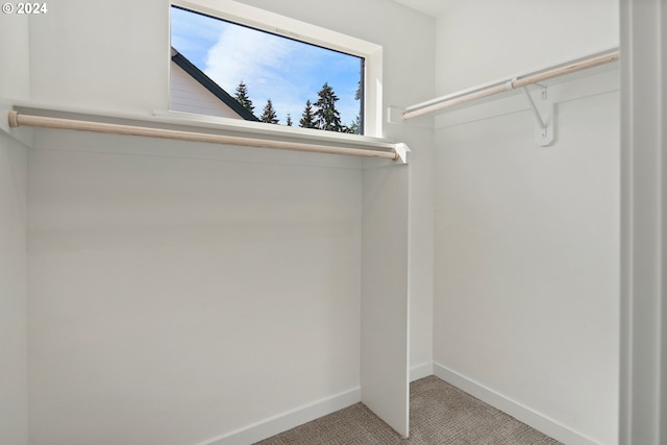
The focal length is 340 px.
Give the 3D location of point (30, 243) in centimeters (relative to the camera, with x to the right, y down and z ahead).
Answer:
(-113, 8, 129)

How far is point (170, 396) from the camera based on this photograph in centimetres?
156

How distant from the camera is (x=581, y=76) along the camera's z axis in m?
1.59

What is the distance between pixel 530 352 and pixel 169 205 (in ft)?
6.55

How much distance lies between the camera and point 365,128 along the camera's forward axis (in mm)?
2201

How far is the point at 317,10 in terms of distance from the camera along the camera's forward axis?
1.86 m

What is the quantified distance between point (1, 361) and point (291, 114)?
1573mm

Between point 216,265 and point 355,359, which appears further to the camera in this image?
point 355,359

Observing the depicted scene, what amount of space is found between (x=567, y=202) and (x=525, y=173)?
0.26 meters

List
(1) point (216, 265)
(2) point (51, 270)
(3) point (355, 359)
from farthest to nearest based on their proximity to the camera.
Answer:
1. (3) point (355, 359)
2. (1) point (216, 265)
3. (2) point (51, 270)

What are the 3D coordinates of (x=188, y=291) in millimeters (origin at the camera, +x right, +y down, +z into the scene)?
(-673, 318, 1588)

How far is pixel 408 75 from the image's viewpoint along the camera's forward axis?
7.30 feet

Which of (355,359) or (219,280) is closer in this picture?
(219,280)

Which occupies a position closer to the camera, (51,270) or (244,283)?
(51,270)

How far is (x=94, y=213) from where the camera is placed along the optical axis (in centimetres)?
139

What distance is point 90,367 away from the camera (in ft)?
4.58

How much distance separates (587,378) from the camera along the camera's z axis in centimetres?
164

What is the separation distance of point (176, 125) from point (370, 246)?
3.90 feet

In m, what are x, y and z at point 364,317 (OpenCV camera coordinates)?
(0.19, 0.57, 2.08)

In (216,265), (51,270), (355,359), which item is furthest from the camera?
(355,359)

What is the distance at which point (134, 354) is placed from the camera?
1.48m

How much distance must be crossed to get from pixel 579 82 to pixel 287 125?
1.46 m

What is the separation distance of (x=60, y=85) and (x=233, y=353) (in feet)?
4.45
